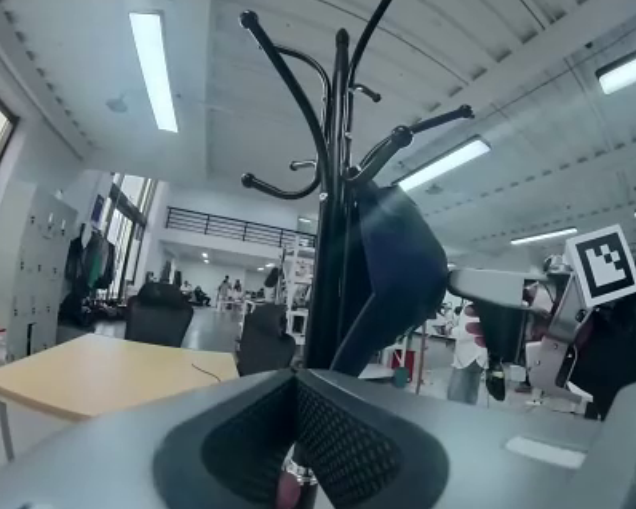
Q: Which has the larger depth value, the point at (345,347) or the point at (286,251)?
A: the point at (286,251)
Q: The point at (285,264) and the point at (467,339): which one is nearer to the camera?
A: the point at (467,339)
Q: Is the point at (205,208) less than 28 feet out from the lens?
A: yes
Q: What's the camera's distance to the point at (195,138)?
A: 7.3 feet
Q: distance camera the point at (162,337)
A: 4.7 feet
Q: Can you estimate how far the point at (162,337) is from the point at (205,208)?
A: 9.7 feet
